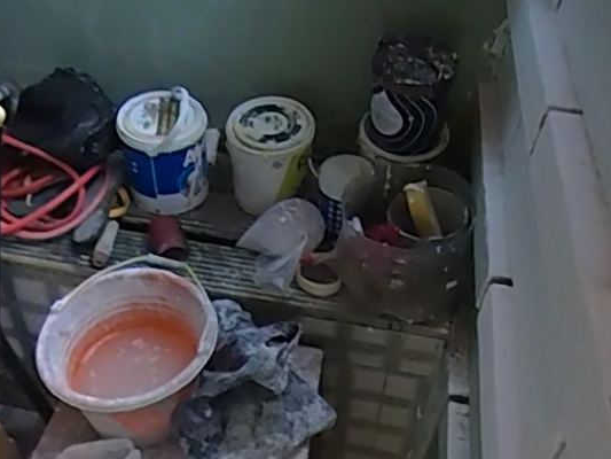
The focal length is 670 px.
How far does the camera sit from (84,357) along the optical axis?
3.759 ft

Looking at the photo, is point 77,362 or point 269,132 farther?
point 269,132

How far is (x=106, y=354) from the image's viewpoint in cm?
115.7

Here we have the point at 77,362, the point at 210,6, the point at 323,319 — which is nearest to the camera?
the point at 77,362

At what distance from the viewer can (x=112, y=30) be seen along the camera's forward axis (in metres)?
1.416

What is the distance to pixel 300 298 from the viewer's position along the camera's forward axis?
124.1 centimetres

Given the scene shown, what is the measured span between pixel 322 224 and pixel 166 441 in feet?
1.607

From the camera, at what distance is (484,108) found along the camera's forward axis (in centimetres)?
135.0

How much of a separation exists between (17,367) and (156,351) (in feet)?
1.402

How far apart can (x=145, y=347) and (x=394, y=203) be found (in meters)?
0.507

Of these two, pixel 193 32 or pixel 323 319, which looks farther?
pixel 193 32

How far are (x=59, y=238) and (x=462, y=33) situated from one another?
880 millimetres

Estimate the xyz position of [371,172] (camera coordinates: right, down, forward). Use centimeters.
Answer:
(12.4, -10.6, 125.8)

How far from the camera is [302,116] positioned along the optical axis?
131.6cm

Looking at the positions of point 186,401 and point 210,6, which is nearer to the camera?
point 186,401

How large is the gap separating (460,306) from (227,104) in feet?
2.259

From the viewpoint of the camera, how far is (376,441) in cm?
146.5

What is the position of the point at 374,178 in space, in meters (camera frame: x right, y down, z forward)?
(0.127, -0.094, 1.247)

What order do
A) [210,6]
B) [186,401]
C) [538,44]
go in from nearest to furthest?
[538,44], [186,401], [210,6]

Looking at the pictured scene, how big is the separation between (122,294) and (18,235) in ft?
1.019

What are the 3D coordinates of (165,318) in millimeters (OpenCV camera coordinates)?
(-248, 158, 1191)

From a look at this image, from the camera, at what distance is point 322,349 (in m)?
1.275

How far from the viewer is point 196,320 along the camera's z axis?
3.766 feet
